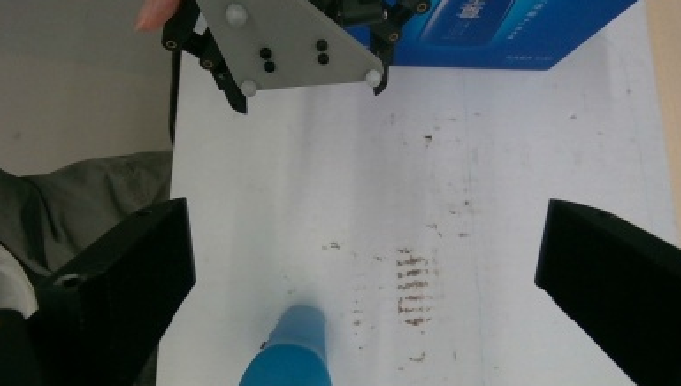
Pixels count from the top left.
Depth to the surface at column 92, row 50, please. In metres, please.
Approximately 1.097 metres
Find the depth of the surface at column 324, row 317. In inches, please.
Approximately 14.1 inches
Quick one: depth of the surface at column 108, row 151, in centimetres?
Approximately 106.4 centimetres
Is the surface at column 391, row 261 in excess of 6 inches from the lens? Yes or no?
Yes
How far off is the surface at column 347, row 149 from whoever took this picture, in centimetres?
Approximately 38.6 centimetres
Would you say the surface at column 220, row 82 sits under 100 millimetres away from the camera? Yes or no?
No
